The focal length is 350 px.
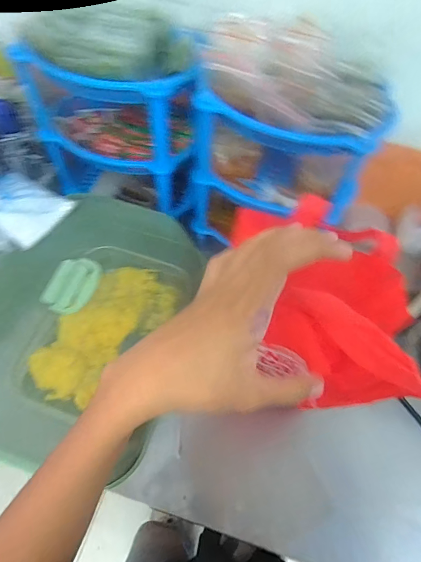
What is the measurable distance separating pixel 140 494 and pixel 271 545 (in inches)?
7.65

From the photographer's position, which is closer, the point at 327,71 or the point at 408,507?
the point at 327,71

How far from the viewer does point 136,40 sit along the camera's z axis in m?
0.510

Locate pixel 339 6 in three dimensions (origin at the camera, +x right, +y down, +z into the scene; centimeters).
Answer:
(18.4, -39.3, 50.5)

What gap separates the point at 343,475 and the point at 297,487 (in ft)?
0.247

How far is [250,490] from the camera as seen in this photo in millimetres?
520

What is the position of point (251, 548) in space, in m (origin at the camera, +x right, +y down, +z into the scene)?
(0.056, 0.370, 0.489)

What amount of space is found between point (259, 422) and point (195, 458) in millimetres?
114

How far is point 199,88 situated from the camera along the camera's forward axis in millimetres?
485

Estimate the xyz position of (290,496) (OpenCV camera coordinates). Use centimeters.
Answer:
(11.8, 31.8, 51.9)

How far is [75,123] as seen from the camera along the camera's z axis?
658 mm

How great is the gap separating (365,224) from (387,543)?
1.807ft

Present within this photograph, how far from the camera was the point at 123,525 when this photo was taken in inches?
43.78

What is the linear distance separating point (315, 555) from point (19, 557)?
42.1cm

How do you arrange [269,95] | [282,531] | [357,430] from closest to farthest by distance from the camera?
1. [269,95]
2. [282,531]
3. [357,430]

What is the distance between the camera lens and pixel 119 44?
501 mm

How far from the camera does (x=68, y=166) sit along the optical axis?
28.59 inches

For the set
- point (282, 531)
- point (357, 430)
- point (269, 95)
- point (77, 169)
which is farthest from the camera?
point (77, 169)

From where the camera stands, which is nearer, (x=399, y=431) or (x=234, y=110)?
(x=234, y=110)

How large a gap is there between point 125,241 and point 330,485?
0.536 metres

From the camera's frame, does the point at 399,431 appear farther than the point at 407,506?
Yes

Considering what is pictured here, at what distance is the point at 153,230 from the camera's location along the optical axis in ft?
2.227

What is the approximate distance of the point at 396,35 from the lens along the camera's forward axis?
510 millimetres
